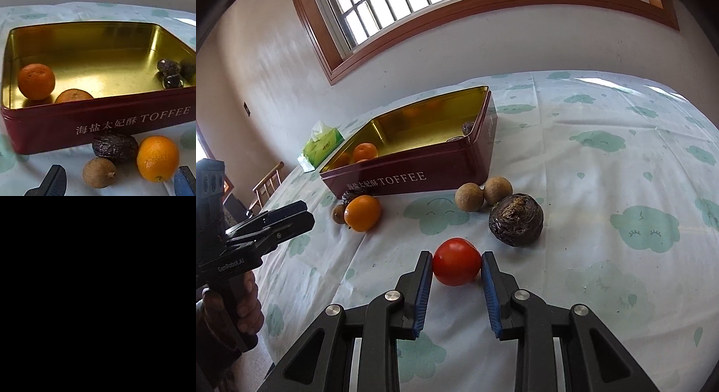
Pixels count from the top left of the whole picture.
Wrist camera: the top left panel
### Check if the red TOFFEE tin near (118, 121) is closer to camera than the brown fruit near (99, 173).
no

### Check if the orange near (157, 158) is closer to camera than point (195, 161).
yes

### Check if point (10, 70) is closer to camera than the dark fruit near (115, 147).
no

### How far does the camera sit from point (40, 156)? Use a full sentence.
From the lens, point (40, 156) is about 17.7 cm away.

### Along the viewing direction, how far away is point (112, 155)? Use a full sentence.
Relative to the camera, point (112, 155) sits at a depth of 16.0 cm.

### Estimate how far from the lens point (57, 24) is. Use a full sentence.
Point (57, 24) has a depth from the camera of 29.1 cm.

